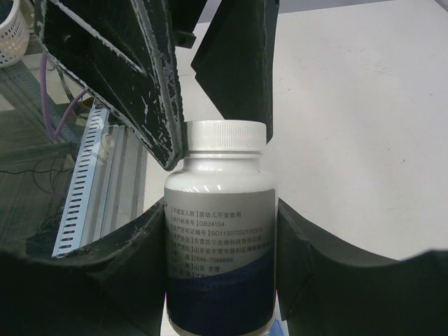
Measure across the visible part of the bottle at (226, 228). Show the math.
Actual span ≈ 4.4 cm
Edges: (166, 228), (275, 228)
Apparent span = 275 - 166 = 109 px
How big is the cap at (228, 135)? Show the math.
Actual span ≈ 3.2 cm
Edges: (187, 135), (266, 135)
Apparent span = 266 - 187 = 79 px
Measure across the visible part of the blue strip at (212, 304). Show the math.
Actual span ≈ 4.4 cm
Edges: (169, 317), (273, 287)
Apparent span = √((273 - 169)² + (317 - 287)²) = 108 px
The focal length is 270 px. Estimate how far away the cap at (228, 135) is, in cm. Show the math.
Distance from the camera = focal length × actual span / apparent span = 270 × 3.2 / 79 = 10.9 cm
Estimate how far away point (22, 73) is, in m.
0.712
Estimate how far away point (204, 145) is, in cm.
10.3
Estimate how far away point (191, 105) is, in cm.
52.5
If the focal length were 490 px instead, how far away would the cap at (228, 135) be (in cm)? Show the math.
Distance from the camera = focal length × actual span / apparent span = 490 × 3.2 / 79 = 19.8 cm
